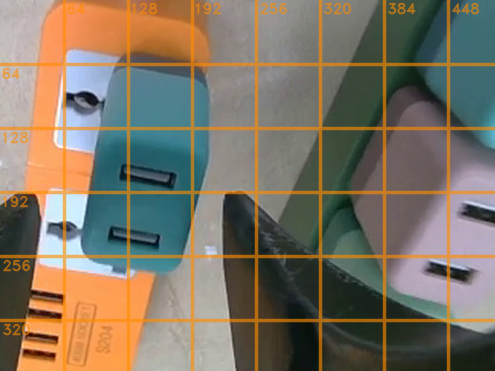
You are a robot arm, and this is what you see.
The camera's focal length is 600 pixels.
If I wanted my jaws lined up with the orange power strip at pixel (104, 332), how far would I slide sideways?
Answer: left 0.5 in
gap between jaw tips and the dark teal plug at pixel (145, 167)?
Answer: 0.7 in
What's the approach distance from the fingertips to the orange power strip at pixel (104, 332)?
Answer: 0.2 in
